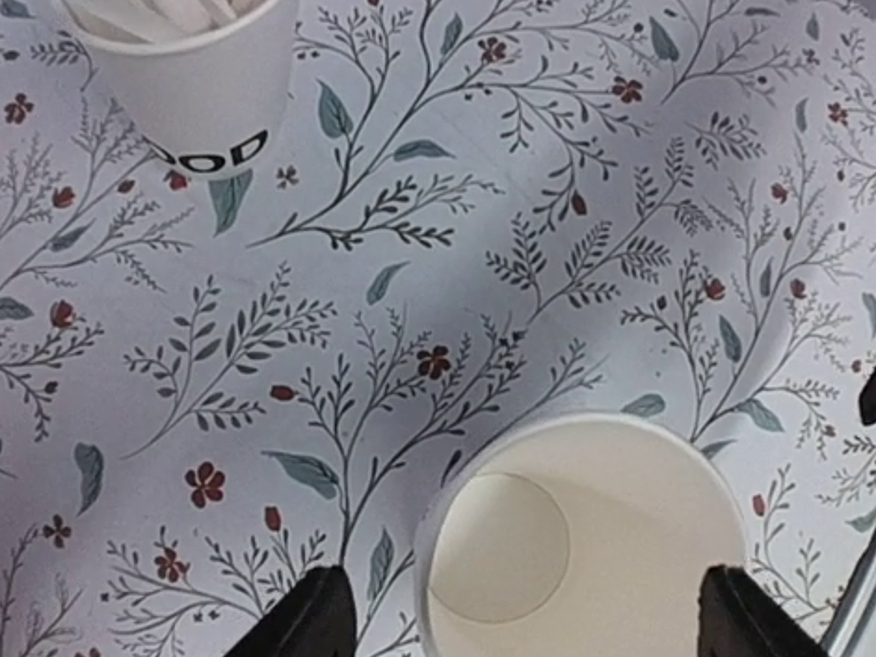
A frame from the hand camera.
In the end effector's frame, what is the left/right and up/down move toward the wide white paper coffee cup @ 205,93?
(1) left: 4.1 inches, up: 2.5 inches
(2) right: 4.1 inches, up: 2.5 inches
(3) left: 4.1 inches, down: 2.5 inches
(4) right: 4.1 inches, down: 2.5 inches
1
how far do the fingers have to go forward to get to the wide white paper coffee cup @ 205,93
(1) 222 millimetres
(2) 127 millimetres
2
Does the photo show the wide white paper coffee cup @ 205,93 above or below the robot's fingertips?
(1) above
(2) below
1
